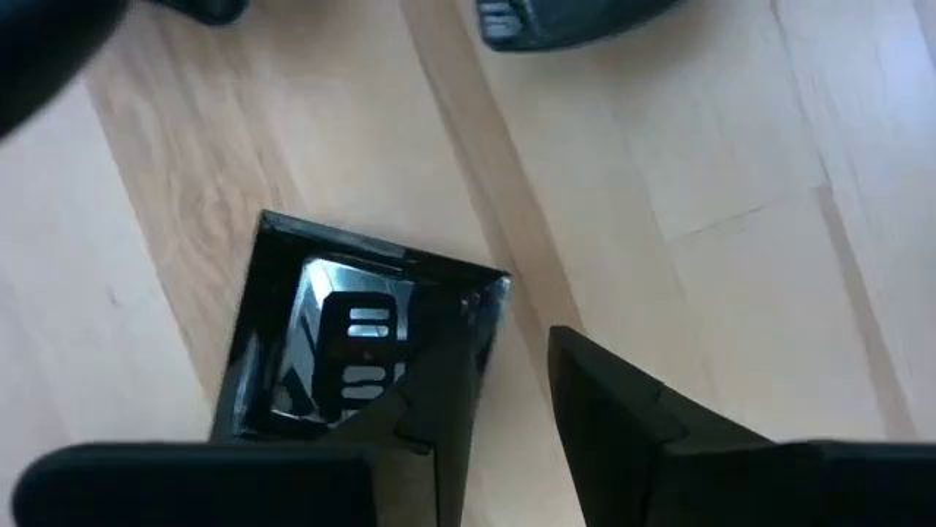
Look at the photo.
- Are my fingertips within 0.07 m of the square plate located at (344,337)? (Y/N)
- Y.
